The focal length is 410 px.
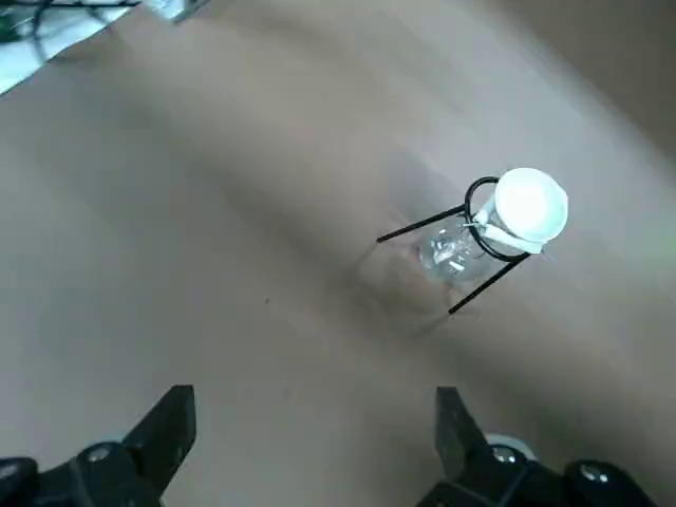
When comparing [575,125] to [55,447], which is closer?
[55,447]

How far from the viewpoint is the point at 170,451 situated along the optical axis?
120mm

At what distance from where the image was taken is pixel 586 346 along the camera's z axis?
0.530 meters

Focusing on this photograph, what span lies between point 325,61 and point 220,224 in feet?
0.850

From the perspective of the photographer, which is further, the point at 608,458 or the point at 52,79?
the point at 608,458

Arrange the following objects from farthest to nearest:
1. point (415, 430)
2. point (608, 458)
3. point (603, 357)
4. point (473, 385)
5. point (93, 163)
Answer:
1. point (603, 357)
2. point (608, 458)
3. point (473, 385)
4. point (415, 430)
5. point (93, 163)

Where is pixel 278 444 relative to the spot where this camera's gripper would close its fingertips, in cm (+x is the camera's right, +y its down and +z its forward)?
(-4.7, 11.4, 20.8)

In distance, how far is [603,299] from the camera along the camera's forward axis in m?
0.567

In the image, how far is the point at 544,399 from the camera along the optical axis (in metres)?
0.482

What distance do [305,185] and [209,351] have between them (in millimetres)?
200

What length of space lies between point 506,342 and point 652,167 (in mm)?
484

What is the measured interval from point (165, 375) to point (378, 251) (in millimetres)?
246

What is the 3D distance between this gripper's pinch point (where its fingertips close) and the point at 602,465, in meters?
0.094

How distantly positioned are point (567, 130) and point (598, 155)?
68 mm

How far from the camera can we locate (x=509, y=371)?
0.476 m

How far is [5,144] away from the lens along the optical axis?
35.5 centimetres

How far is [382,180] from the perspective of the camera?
0.489 metres

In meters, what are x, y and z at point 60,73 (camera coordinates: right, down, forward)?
(-0.267, -0.178, 0.389)

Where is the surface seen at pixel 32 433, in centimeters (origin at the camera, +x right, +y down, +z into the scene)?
(-23.1, 13.1, 30.5)

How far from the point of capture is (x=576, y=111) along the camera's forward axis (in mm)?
673

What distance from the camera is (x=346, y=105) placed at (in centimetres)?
50.3

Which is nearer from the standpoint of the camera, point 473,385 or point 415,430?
point 415,430

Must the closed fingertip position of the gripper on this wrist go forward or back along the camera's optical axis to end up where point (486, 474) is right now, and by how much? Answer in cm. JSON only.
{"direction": "back", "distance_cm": 6.8}

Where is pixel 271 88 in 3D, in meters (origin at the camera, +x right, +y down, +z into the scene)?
(-0.078, -0.197, 0.471)

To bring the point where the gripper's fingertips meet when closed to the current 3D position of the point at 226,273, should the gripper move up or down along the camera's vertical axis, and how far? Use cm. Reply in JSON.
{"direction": "up", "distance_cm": 3.8}

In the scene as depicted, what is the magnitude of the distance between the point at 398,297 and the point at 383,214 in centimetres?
9.7

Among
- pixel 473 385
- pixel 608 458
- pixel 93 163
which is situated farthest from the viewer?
pixel 608 458
